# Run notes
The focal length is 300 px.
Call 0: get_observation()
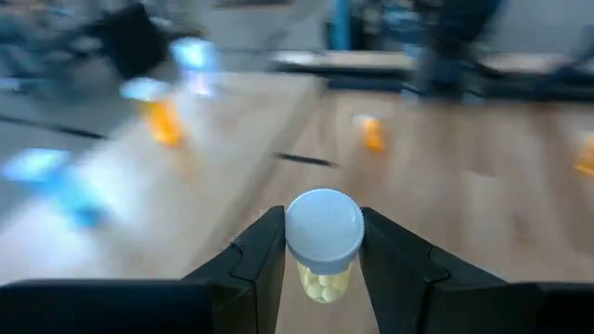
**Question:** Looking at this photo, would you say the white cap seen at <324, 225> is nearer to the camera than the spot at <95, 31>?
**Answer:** yep

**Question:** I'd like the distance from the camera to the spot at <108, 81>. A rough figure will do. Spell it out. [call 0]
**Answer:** ten feet

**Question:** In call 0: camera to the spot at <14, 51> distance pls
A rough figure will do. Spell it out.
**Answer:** nine feet

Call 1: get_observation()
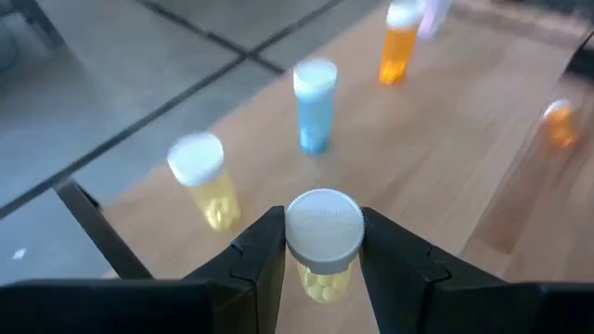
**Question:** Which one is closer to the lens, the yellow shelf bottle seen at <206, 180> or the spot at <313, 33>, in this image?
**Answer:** the yellow shelf bottle seen at <206, 180>

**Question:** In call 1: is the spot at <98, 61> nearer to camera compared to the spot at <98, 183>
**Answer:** nope

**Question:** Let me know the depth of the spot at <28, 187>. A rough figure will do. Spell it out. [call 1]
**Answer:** five feet

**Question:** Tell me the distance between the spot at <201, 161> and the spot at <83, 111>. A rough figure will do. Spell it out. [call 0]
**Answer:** ten feet

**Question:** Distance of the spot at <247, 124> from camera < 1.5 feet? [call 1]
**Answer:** yep

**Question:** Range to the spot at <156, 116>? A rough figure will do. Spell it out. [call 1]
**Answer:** six feet

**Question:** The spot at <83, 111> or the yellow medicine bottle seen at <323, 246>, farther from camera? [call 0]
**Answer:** the spot at <83, 111>

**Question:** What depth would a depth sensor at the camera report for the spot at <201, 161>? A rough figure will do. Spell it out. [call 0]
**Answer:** one foot

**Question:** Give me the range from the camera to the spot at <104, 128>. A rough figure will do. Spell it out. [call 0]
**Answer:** eight feet

